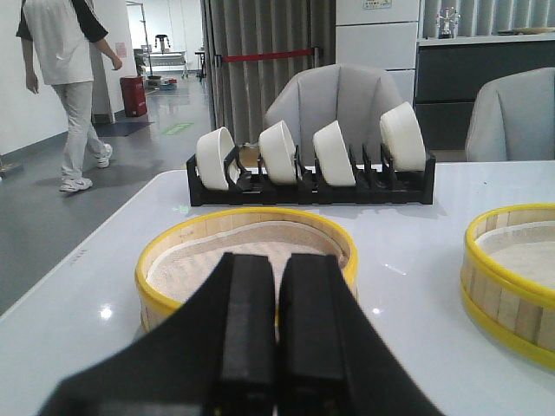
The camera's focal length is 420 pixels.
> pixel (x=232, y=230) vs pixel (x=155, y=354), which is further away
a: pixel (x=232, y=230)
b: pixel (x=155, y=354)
a
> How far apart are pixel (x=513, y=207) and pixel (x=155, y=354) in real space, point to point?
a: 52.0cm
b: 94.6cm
a
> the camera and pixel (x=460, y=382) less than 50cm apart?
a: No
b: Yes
b
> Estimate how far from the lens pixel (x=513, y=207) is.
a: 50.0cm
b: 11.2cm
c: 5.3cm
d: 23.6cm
a
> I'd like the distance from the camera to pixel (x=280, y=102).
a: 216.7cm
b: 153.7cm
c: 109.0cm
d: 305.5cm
b
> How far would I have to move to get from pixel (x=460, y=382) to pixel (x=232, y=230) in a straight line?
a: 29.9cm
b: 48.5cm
a
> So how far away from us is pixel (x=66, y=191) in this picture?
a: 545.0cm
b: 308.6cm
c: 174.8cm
b
